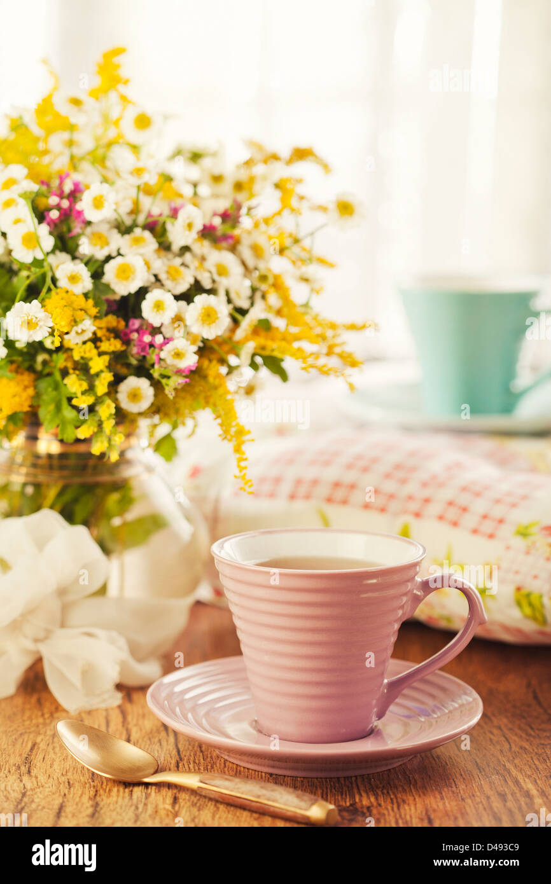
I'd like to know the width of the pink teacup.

98 mm

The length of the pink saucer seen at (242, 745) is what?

144 mm

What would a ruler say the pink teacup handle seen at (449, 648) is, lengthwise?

73 mm

